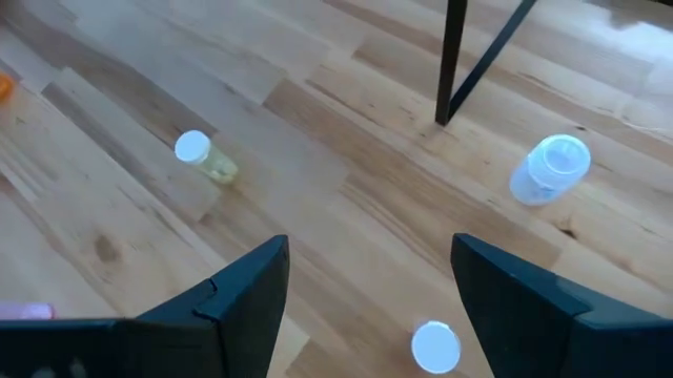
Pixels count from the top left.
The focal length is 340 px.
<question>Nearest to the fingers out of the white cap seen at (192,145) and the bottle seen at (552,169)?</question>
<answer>The bottle</answer>
